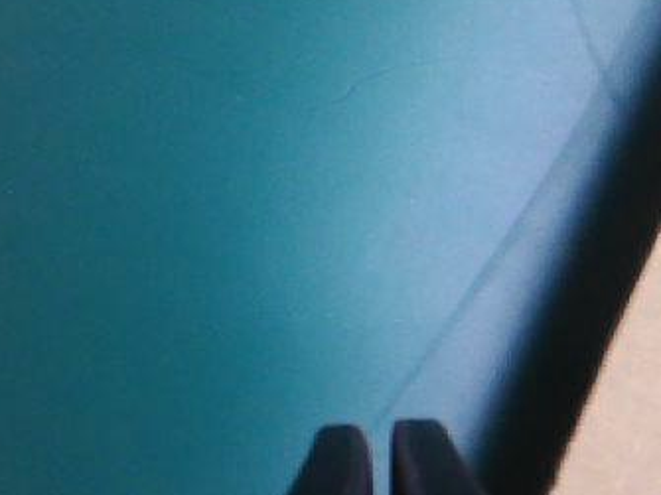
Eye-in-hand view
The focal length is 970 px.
**Question:** What's the depth of the point at (433, 50) in this frame (millimeters)?
**Answer:** 277

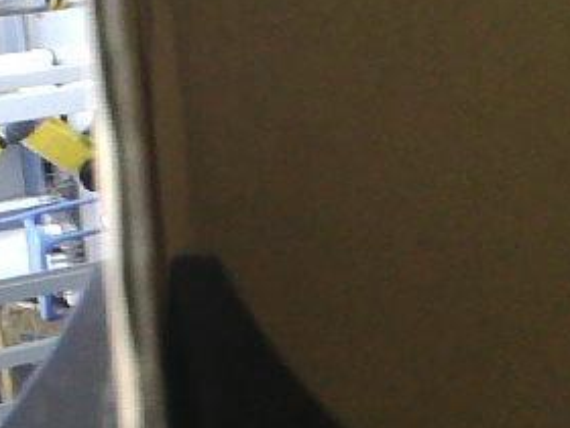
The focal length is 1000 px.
**Question:** What's the depth of the point at (27, 96) in this frame (millimeters)?
**Answer:** 1733

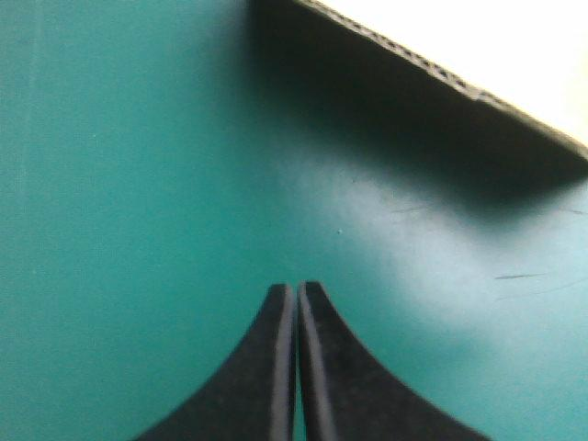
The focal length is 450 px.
**Question:** What's the depth of the point at (226, 258) in this frame (millimeters)?
**Answer:** 188

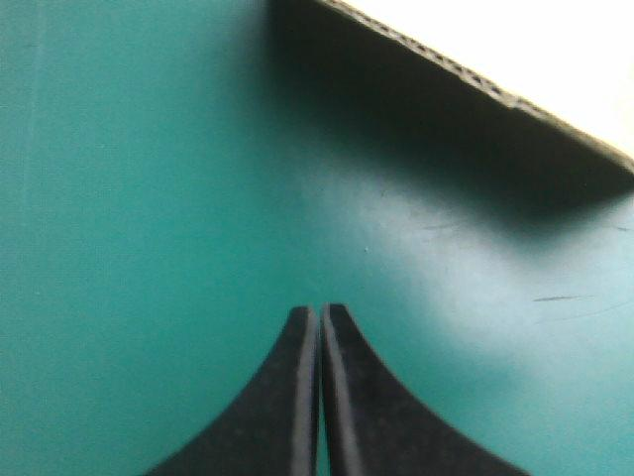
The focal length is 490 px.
**Question:** What's the depth of the point at (223, 227) in this frame (millimeters)?
**Answer:** 191

